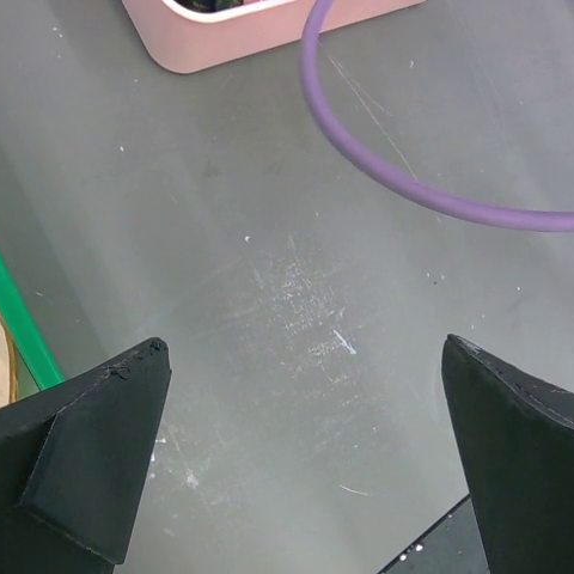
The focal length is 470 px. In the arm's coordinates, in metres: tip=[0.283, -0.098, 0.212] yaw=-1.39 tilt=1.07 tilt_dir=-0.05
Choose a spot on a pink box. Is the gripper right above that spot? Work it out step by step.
Pink box: at (187, 41)
Spot straight below the gripper: (197, 354)
Gap right in the picture ≈ -0.024 m
Gap up in the picture ≈ 0.195 m
Picture right, in the arm's axes = (cos(yaw), sin(yaw)) = (cos(-1.39), sin(-1.39)) = (0.180, -0.984)
Picture up, in the arm's axes = (-sin(yaw), cos(yaw)) = (0.984, 0.180)
Move = gap right × picture right + gap up × picture up = -0.024 × (0.180, -0.984) + 0.195 × (0.984, 0.180) = (0.188, 0.059) m
Target = tip + move = (0.283, -0.098) + (0.188, 0.059) = (0.471, -0.039) m
Length of the move = √(0.188² + 0.059²) = 0.197 m
Lined up (within 0.02 m)? 0.197 ≥ 0.02, so no
